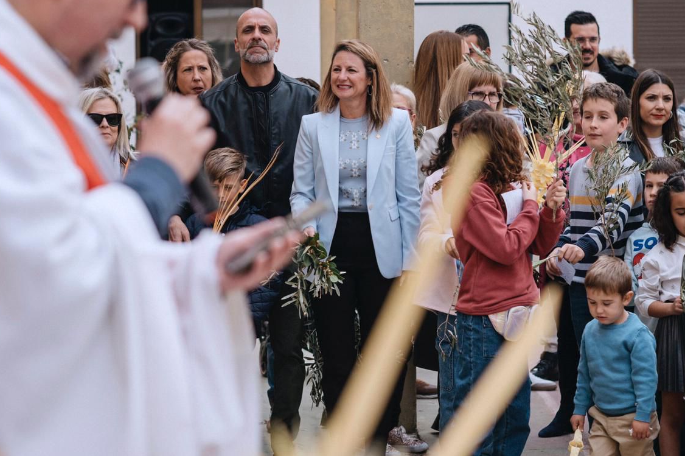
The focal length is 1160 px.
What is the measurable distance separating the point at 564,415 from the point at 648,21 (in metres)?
9.81

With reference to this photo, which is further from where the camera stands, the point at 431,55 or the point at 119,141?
the point at 431,55

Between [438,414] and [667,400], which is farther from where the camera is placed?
[438,414]

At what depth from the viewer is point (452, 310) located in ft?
18.8

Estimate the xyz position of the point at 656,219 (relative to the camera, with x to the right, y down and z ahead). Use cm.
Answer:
(161, -4, 598)

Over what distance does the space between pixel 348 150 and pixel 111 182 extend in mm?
3975

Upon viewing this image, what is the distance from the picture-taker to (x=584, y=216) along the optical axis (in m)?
6.51

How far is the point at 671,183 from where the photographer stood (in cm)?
597

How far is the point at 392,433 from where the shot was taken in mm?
6607

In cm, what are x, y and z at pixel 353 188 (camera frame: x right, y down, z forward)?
(6, -20, 599)

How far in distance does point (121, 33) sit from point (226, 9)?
13.5 m

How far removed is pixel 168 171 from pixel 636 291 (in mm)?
4369

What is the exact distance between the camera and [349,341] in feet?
19.7

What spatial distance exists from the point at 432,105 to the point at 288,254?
506cm

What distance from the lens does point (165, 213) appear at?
2049mm

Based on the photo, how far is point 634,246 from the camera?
20.2 feet

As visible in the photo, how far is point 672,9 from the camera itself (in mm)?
15457

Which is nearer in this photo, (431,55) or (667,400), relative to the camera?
(667,400)

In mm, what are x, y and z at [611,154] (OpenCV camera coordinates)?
(1394, -379, 6027)

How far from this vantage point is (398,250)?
595 centimetres

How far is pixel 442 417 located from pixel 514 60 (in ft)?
6.08
